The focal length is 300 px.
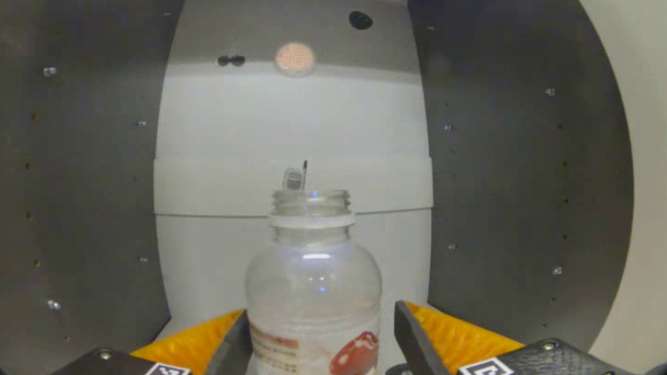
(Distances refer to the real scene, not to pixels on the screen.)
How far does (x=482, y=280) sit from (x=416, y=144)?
0.673 ft

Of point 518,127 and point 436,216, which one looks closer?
point 518,127

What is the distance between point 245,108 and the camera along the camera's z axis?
12.67 inches

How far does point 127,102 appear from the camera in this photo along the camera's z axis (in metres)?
0.215

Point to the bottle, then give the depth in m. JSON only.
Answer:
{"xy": [314, 322], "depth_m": 0.104}

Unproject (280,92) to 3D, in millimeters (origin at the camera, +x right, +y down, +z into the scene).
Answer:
(-63, -128, 330)

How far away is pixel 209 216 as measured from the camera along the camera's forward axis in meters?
0.312

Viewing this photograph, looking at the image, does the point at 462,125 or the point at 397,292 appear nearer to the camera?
the point at 462,125

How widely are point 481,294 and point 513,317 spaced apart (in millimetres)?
54

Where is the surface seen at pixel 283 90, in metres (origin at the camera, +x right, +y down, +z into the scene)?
(-0.060, -0.131, 0.331)

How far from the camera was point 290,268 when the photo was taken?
109mm

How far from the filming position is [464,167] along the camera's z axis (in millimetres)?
298

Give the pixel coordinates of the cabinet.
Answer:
[42, 188]

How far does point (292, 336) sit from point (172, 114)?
12.36 inches

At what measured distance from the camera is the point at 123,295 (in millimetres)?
199

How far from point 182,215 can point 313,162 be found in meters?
0.170

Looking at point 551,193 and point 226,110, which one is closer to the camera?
point 551,193

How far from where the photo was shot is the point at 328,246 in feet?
0.371

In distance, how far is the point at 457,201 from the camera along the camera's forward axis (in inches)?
12.35
